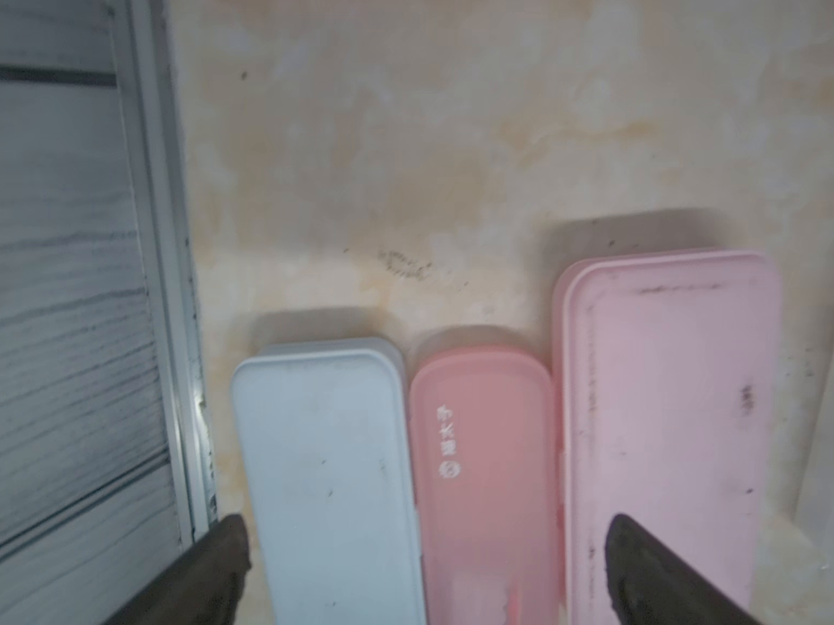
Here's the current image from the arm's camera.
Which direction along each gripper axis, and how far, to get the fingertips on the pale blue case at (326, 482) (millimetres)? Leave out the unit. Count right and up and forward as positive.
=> -46, -72, 73
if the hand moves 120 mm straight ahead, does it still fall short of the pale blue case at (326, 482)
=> no
